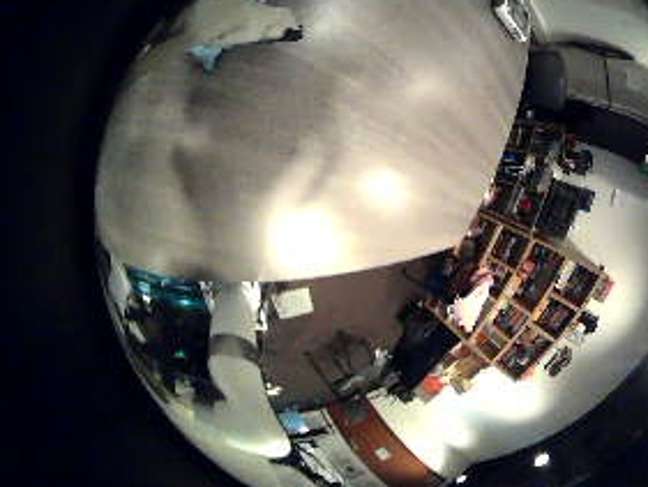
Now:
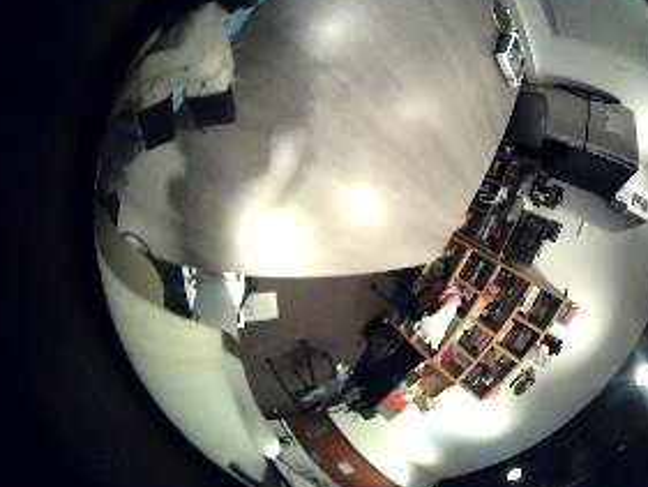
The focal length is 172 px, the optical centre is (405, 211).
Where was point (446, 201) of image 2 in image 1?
[464, 180]
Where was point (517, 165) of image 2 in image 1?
[541, 130]
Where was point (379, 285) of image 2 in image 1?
[409, 270]
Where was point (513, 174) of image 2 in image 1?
[537, 141]
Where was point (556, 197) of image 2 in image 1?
[586, 163]
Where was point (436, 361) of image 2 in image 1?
[472, 343]
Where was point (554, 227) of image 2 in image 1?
[587, 196]
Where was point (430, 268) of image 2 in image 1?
[460, 249]
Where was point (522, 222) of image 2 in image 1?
[552, 193]
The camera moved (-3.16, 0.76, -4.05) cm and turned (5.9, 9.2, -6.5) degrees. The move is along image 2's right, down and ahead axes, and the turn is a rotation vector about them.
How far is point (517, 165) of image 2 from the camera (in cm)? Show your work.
Match in image 1: (541, 130)
Lens distortion: too large to triangulate
Estimated depth ≈ 185.1 cm
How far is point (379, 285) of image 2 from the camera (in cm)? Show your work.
Match in image 1: (409, 270)
Lens distortion: small
Corrected for the turn = (409, 270) rotated by (-5.9, -9.2, 6.5) degrees = (373, 290)
Shift in x = 373 − 379 = -6 px, too small to triangulate
Estimated depth ≈ 168.2 cm
